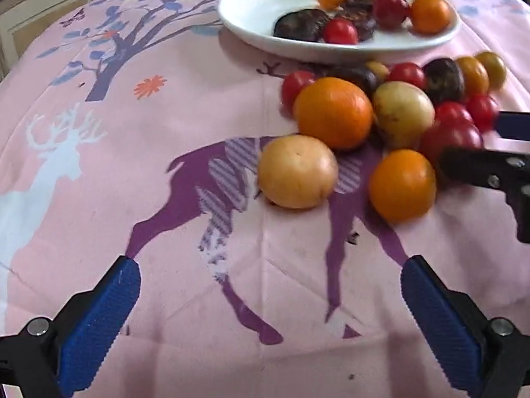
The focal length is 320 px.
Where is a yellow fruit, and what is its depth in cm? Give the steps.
Pixel: (296, 167)
Endpoints: (257, 172), (337, 172)
Span in pixels = 337 - 257 = 80 px
True span ≈ 4.2 cm
Distance = focal length × true span / span in pixels = 320 × 4.2 / 80 = 16.8 cm
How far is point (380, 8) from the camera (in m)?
0.28
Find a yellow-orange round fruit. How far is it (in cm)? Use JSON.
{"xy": [429, 11], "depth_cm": 26.2}
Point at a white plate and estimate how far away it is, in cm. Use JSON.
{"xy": [249, 9], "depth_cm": 33.4}
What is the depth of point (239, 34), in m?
0.26
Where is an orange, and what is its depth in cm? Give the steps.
Pixel: (333, 110)
Endpoints: (298, 95), (370, 129)
Span in pixels = √((370 - 298)² + (129 - 95)²) = 80 px
True span ≈ 4.6 cm
Distance = focal length × true span / span in pixels = 320 × 4.6 / 80 = 18.4 cm
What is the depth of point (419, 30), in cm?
28.2
